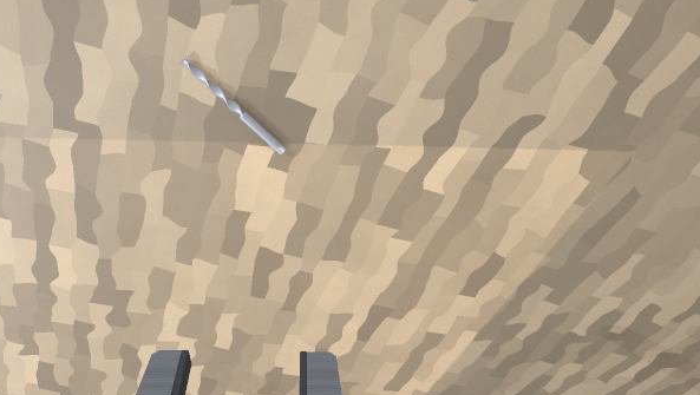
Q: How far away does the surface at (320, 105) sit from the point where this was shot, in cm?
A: About 17.9 cm.
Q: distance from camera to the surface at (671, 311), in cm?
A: About 27.1 cm.
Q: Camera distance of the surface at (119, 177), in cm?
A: About 18.9 cm.
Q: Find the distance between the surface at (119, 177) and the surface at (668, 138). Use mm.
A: About 212 mm.
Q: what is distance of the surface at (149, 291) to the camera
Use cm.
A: About 22.9 cm.
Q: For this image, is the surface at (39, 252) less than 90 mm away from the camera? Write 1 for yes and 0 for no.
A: 0
